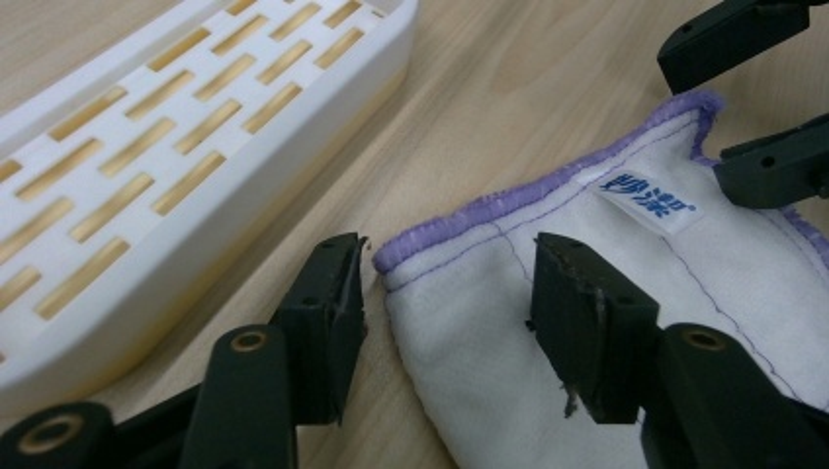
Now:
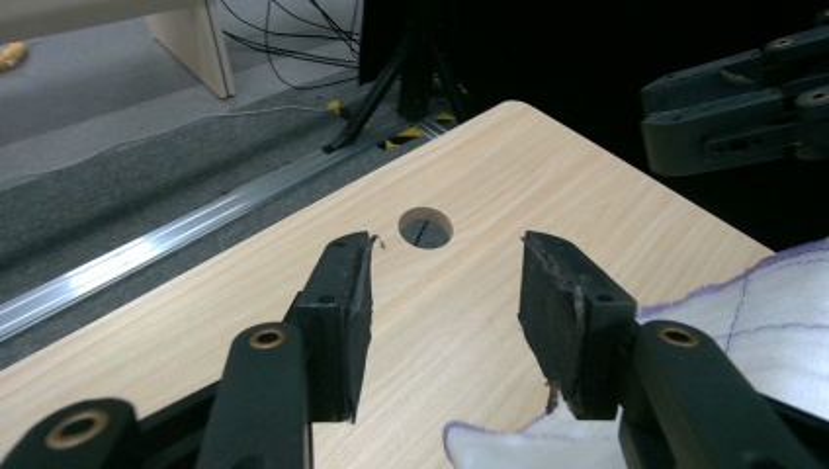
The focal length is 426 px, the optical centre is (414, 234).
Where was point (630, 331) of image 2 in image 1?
on the gripper
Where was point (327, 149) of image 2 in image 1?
out of view
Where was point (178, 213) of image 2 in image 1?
out of view
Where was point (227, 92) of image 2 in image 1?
out of view
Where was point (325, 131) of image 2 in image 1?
out of view
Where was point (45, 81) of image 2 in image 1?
out of view
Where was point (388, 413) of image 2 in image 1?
out of view
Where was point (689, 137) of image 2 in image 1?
moved
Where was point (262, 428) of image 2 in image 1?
on the gripper
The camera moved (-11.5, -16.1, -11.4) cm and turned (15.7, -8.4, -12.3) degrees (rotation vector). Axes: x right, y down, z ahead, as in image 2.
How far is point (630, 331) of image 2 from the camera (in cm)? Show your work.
Match in image 1: it moves with the camera, so can't triangulate
Depth by eye ≈ 7.2 cm
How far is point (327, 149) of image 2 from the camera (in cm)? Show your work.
Match in image 1: out of view, so can't triangulate
Depth by eye ≈ 134.5 cm
